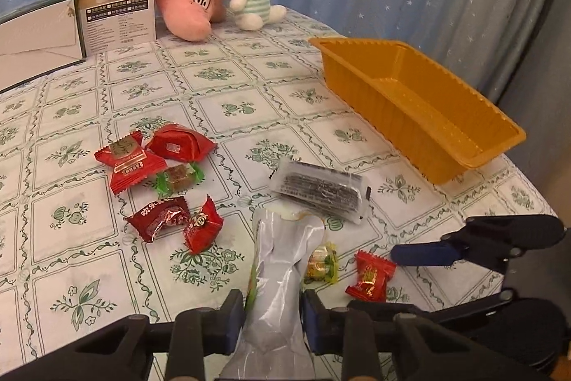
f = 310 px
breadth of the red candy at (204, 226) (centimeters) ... 2.3
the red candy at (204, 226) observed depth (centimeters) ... 21.3
